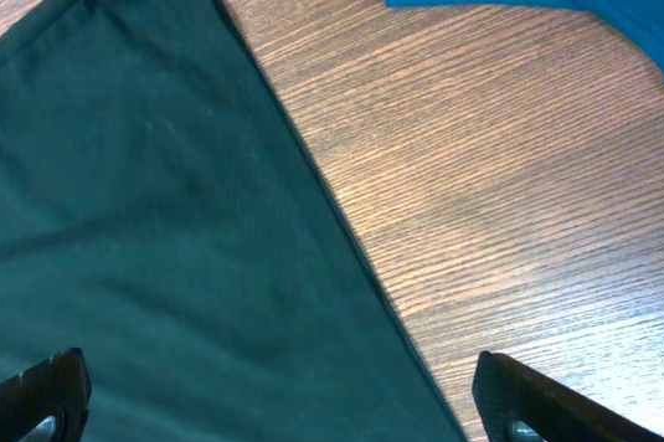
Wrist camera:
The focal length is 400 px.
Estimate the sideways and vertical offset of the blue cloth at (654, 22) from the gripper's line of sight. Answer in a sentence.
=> Lining the jaws up with the blue cloth at (654, 22) requires a translation of 16.4 centimetres to the right and 7.8 centimetres up.
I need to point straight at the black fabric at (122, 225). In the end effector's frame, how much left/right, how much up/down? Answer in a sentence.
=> Aligning the claw with the black fabric at (122, 225) in the gripper frame takes 10.7 centimetres to the left and 3.5 centimetres down.
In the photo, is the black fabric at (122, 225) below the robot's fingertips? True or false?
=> False.
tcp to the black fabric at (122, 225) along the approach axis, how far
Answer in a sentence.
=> The axial distance from the jaws to the black fabric at (122, 225) is 15.6 centimetres.
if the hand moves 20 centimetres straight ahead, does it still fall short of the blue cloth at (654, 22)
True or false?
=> false
